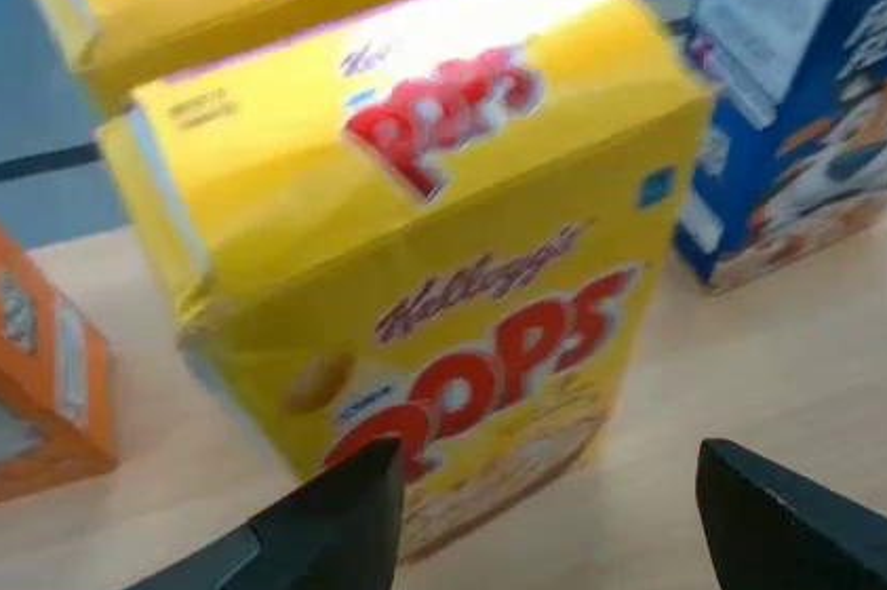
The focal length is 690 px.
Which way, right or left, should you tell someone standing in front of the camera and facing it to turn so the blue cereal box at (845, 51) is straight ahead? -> Left
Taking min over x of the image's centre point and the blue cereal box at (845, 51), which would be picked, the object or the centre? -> The centre
